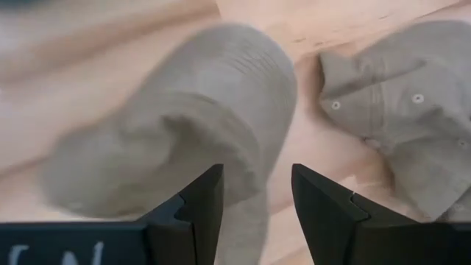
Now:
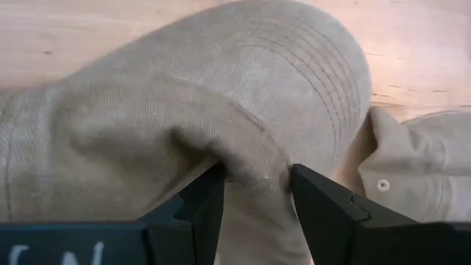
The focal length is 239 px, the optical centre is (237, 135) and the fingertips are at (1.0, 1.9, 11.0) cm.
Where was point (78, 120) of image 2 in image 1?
[128, 126]
